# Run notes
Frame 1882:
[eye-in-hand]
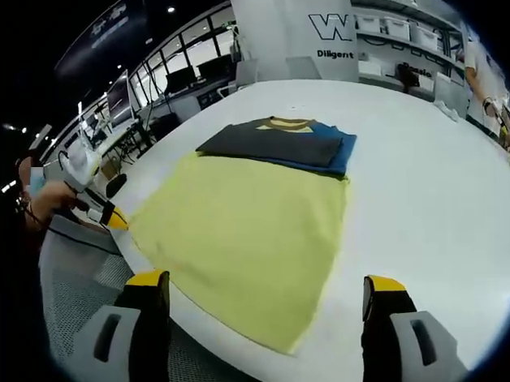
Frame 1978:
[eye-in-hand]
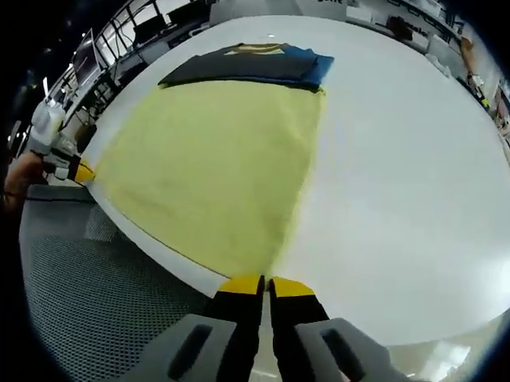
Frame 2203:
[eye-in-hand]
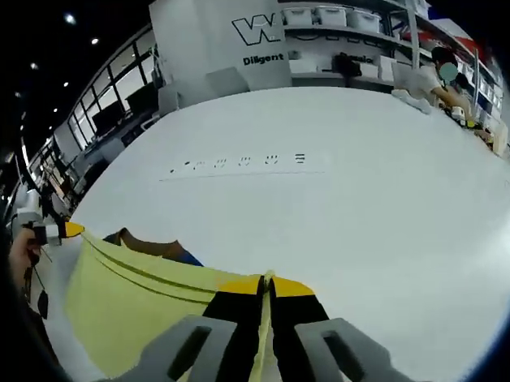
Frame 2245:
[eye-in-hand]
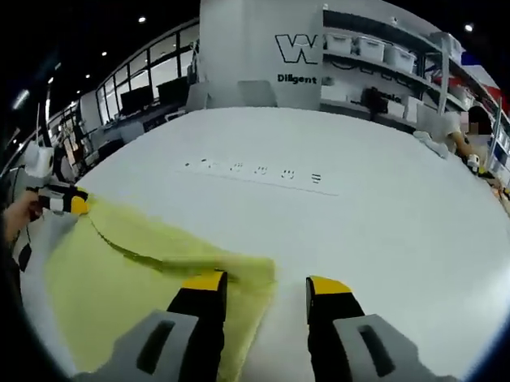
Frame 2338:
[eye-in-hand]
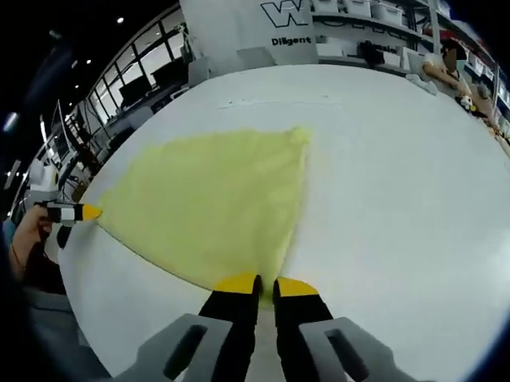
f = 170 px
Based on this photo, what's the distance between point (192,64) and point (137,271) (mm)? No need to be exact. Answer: About 2346 mm.
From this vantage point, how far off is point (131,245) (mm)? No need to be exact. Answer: About 164 mm.
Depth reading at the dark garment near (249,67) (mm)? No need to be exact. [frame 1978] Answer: About 243 mm.
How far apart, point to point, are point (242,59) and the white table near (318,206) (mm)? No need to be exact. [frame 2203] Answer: About 2419 mm.
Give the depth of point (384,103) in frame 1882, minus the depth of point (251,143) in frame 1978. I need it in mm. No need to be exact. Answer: 269 mm.
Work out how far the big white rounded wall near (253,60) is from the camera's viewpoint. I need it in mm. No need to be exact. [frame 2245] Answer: About 1854 mm.
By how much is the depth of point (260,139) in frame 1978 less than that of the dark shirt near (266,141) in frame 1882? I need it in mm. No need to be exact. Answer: 178 mm.
